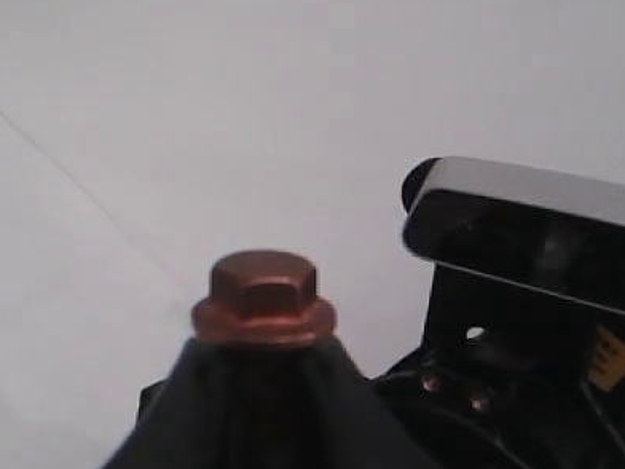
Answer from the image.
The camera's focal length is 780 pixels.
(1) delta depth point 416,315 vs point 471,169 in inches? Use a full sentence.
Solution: Seen from the camera, point 416,315 lies further off than point 471,169 by about 16.8 inches.
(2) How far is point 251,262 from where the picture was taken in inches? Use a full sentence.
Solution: From the lens, point 251,262 is about 4.4 inches away.
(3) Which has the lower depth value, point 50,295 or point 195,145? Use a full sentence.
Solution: Between point 50,295 and point 195,145, the one more in the foreground is point 50,295.
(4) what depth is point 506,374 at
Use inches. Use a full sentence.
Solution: The z-distance from the camera to point 506,374 is 8.7 inches.
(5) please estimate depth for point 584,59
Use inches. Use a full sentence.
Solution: Point 584,59 is at a depth of 22.6 inches.
